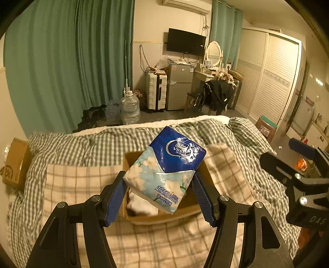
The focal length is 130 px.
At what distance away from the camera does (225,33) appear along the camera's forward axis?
154.6 centimetres

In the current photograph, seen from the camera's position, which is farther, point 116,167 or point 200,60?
point 200,60

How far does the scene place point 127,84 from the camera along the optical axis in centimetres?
185.4

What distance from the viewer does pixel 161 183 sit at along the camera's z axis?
85 millimetres

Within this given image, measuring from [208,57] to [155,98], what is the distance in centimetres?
118.9

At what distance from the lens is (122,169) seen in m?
0.387

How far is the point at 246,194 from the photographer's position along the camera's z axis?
30.1 cm

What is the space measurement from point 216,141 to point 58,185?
60.0 cm

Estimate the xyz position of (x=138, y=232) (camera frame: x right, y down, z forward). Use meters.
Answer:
(-0.064, 0.243, 0.248)

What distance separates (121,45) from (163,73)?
79.7 cm

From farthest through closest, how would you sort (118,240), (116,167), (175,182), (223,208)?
1. (116,167)
2. (118,240)
3. (175,182)
4. (223,208)

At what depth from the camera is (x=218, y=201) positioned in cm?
6.8

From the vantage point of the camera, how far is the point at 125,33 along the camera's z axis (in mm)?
1384

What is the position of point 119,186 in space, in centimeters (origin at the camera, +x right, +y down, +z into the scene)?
(-3.3, 3.9, 8.7)

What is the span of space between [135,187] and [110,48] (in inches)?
80.26

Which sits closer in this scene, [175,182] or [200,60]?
[175,182]

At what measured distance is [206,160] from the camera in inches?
15.94

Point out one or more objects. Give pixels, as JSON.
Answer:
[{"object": "open cardboard box", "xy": [164, 218]}]
